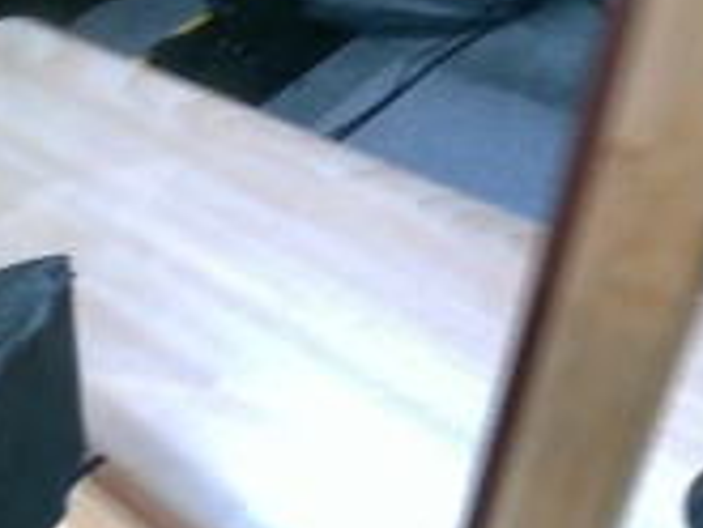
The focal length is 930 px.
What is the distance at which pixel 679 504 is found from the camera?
1.035 feet

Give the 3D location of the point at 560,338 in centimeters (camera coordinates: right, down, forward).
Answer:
(3.2, 1.2, 14.5)

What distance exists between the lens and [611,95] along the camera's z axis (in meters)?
0.132

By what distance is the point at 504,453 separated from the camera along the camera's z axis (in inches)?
6.24

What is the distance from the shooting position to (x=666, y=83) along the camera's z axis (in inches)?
4.97

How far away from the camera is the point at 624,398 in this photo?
0.468ft

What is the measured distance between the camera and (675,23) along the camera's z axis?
124mm

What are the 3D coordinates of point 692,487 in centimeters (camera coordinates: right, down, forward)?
(11.6, 7.6, 31.9)

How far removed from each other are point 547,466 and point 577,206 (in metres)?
0.044

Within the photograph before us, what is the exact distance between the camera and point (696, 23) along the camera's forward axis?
12.2cm

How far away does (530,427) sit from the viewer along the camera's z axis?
0.502 ft

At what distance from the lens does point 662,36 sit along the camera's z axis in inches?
4.92

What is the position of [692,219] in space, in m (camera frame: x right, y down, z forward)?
(0.047, -0.006, 0.130)
